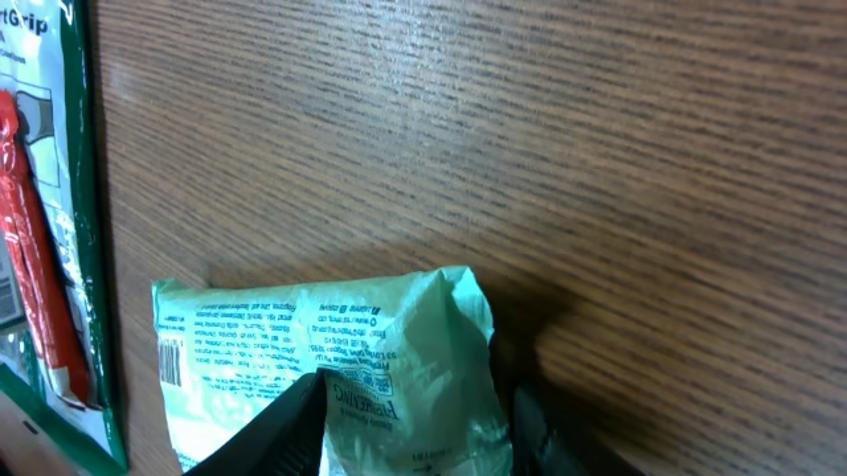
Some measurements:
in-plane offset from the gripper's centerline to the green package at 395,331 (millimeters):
left 4 and up 20
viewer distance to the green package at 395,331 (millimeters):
83
